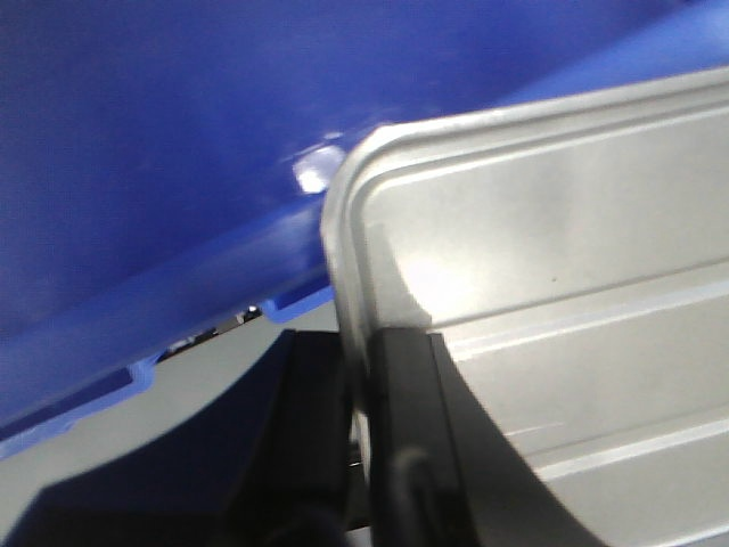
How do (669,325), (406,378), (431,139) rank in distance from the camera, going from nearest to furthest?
(406,378) → (431,139) → (669,325)

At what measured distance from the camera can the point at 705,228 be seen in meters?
0.135

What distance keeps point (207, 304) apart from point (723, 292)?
4.92 inches

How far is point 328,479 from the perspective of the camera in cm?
7.1

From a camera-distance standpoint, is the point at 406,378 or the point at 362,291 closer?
the point at 406,378

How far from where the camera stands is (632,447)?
0.153 metres

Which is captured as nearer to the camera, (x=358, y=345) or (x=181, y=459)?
(x=181, y=459)

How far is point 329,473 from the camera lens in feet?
0.237

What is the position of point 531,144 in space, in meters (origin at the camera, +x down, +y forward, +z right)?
(-0.022, 0.121, 0.038)

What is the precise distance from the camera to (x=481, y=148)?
0.119m

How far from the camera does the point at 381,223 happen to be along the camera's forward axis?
0.389 ft

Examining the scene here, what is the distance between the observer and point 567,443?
14.9cm

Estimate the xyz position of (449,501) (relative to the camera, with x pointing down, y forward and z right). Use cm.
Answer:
(2.8, 6.4, 1.1)

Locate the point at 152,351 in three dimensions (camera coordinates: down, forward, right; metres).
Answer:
(0.024, 0.132, -0.046)

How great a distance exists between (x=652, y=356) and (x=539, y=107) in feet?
0.242

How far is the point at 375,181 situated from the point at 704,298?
9.1 cm

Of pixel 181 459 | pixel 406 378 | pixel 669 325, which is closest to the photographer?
pixel 181 459

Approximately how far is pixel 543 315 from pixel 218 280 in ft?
0.251

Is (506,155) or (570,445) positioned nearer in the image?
(506,155)

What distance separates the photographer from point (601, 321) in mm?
138

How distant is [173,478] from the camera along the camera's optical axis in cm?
6.0

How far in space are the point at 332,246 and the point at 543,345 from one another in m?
0.061
